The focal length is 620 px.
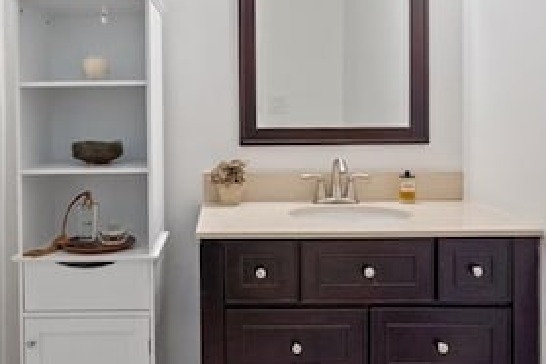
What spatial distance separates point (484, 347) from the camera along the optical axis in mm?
1768

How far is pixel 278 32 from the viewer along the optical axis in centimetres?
223

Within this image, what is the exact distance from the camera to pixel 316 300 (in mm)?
1724

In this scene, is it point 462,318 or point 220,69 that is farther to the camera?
point 220,69

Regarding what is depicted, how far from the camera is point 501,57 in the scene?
6.47 feet

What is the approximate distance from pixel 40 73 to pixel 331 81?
1.02m

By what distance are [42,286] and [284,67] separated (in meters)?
1.11

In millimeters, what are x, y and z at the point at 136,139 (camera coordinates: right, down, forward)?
(-496, -155, 2197)

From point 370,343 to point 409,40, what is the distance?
1104 mm

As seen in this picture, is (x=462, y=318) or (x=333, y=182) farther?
(x=333, y=182)

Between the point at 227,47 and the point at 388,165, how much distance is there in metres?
0.73

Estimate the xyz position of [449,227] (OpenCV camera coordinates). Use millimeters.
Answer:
(471, 117, 1744)

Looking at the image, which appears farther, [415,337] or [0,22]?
[0,22]

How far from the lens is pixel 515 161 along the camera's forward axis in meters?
1.91

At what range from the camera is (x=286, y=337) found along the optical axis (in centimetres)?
173

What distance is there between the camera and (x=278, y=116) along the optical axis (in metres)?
2.27

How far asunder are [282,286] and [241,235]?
18 centimetres

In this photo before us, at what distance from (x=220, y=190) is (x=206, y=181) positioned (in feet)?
0.30

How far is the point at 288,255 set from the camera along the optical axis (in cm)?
171

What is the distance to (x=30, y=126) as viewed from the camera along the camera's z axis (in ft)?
6.28

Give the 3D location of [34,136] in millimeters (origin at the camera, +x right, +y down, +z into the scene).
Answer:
(-775, -151, 1952)
